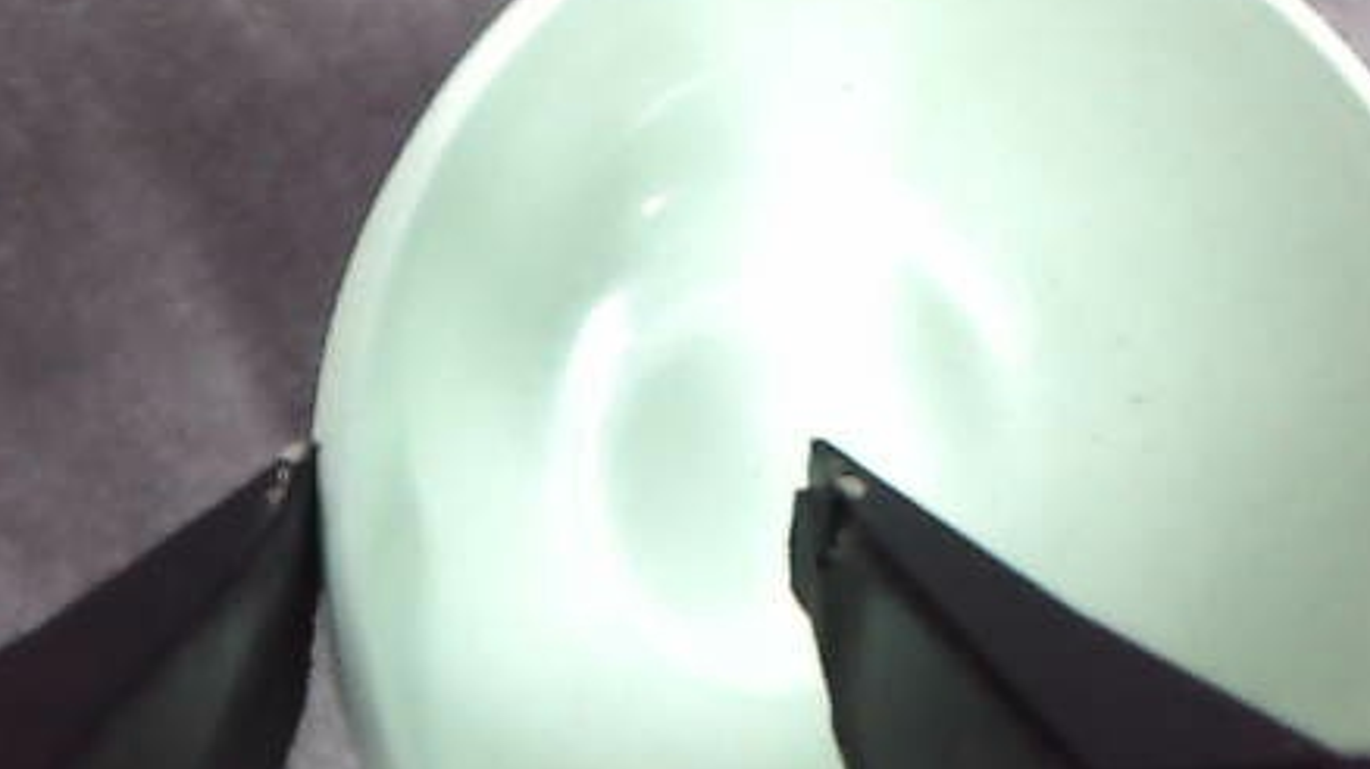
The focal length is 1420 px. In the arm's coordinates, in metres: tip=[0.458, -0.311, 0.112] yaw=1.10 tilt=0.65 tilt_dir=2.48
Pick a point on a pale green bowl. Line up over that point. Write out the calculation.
Pale green bowl: at (927, 154)
Going straight down, the gripper lands at: (507, 526)
Gap right in the image ≈ 0.062 m
Gap up in the image ≈ 0.053 m
Image right, in the arm's axes = (cos(yaw), sin(yaw)) = (cos(1.10), sin(1.10)) = (0.454, 0.891)
Image up, in the arm's axes = (-sin(yaw), cos(yaw)) = (-0.891, 0.454)
Move = gap right · image right + gap up · image up = 0.062 · (0.454, 0.891) + 0.053 · (-0.891, 0.454) = (-0.019, 0.079) m
New position = tip + move = (0.458, -0.311) + (-0.019, 0.079) = (0.439, -0.232) m
Distance to move = √((-0.019)² + 0.079²) = 0.081 m
Lined up before moving (within 0.02 m)? 0.081 ≥ 0.02, so no
